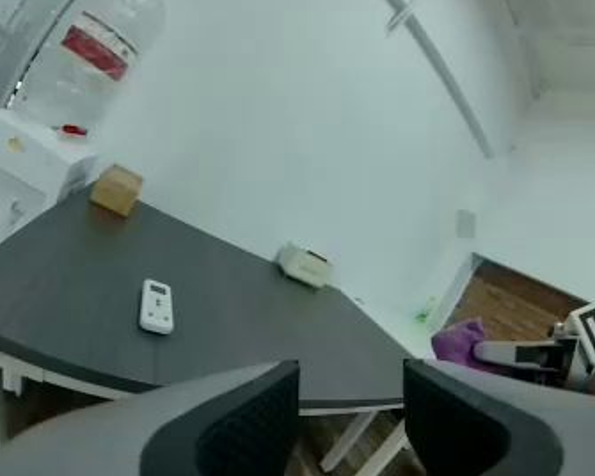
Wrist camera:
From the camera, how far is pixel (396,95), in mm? 1188 mm
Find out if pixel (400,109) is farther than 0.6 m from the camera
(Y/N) Y
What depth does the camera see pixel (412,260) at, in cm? 162.6 cm
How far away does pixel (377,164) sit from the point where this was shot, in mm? 1276 mm
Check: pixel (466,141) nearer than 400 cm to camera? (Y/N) Y
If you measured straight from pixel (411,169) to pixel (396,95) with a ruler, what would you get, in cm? 42.0 cm
